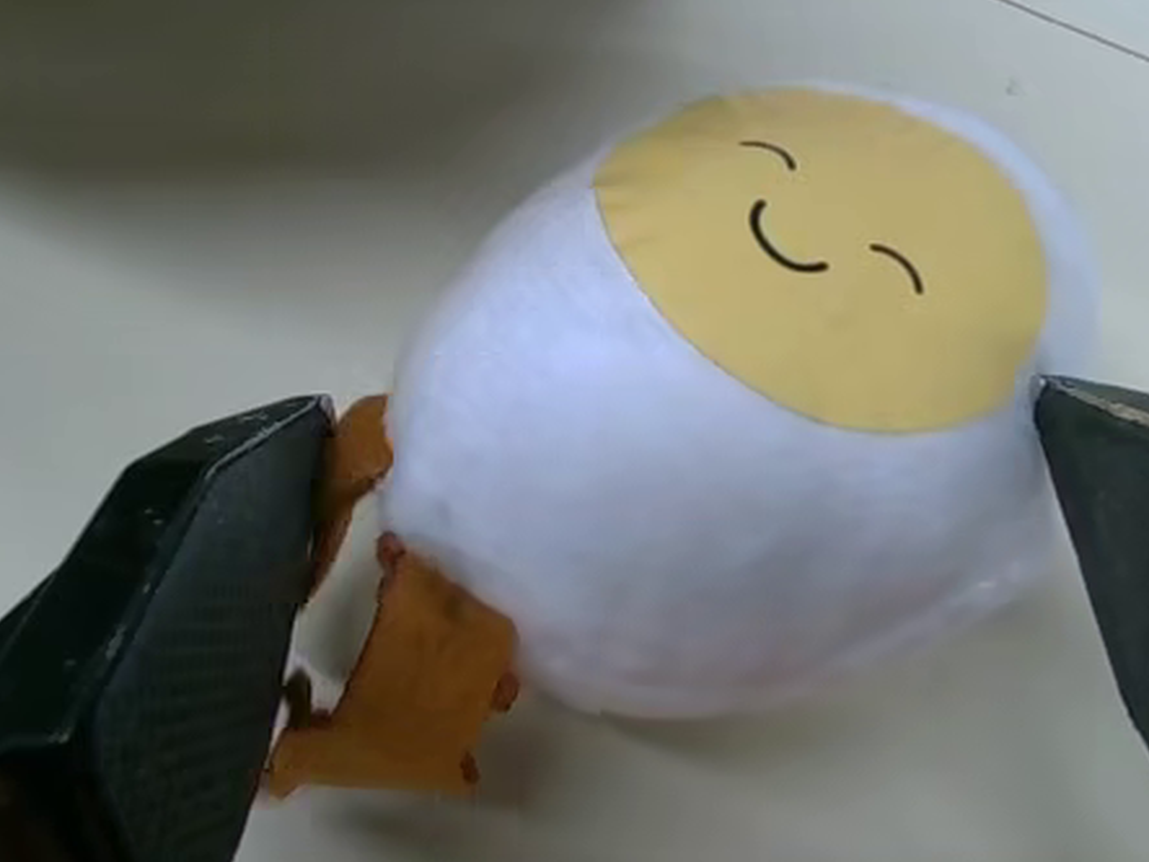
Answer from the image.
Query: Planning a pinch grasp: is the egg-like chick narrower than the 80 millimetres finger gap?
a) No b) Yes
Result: b
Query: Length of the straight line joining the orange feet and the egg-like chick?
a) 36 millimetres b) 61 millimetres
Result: a
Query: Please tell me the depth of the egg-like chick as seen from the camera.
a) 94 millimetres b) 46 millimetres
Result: a
